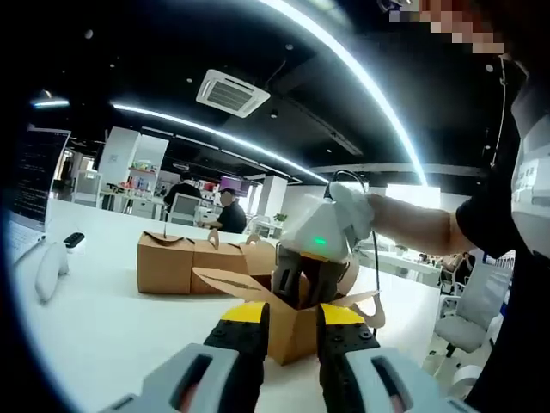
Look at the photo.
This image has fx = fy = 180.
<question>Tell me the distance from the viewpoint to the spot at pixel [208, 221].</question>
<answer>7.8 feet</answer>
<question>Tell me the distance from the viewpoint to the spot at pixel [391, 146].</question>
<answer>9.3 feet</answer>
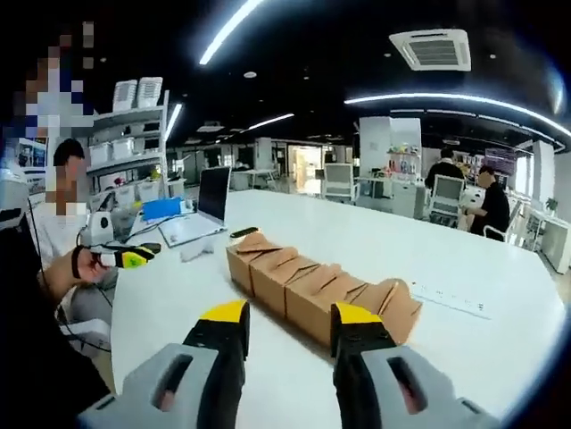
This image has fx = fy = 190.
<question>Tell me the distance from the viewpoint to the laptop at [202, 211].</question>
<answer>2.9 feet</answer>
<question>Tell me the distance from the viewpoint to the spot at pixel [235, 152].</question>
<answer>17.4 feet</answer>
